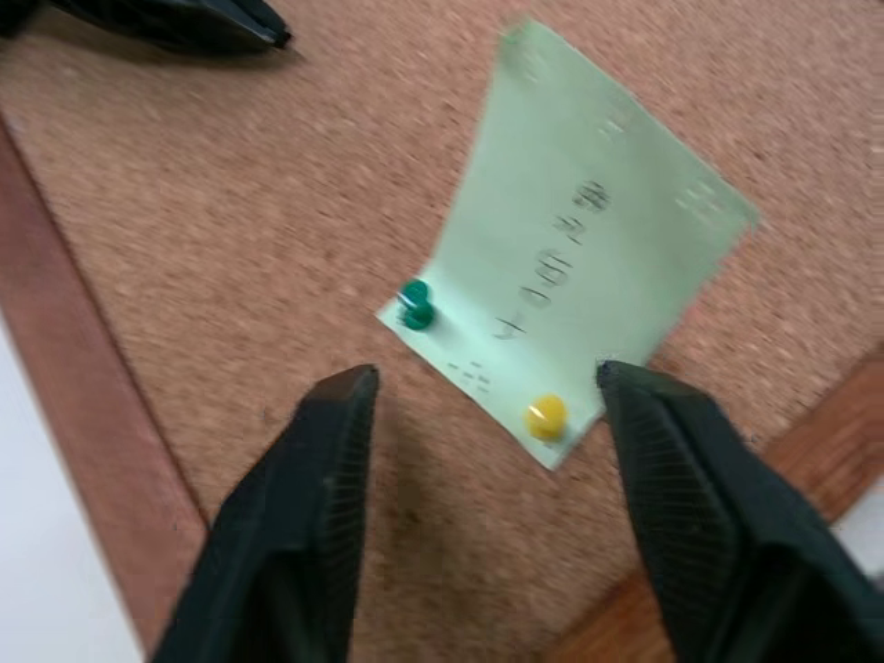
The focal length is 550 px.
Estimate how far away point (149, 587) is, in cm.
9.8
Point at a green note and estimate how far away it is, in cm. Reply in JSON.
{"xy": [587, 228], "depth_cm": 10.1}
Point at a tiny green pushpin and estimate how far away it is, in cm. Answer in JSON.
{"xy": [419, 314], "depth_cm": 11.9}
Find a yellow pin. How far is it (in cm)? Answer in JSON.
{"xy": [547, 413], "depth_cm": 10.7}
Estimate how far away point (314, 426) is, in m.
0.083
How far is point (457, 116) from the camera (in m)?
0.153
